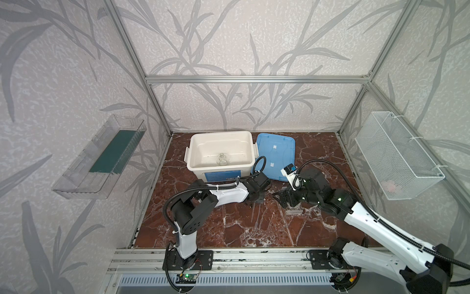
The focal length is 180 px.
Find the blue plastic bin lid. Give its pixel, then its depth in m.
(260, 165), 1.051 m
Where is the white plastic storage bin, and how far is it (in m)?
(211, 156), 1.098 m
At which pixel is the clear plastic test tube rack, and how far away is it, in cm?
(294, 210), 86.4 cm
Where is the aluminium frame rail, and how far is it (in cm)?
(149, 79), 95.5 cm
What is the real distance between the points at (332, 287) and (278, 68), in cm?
99.8
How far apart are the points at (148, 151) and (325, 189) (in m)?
0.950
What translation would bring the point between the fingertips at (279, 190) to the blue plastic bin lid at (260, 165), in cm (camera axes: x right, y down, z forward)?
-6.0, -7.3, 29.5
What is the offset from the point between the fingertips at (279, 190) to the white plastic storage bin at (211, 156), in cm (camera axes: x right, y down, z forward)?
-35.6, -12.5, 34.2
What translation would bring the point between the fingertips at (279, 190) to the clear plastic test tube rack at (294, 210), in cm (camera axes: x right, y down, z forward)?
9.2, 12.1, 10.8
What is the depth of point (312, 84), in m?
1.019
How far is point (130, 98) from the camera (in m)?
0.880
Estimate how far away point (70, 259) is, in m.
0.586
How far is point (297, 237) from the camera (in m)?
0.817
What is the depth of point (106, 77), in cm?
73.2
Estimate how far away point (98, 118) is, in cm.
69.0
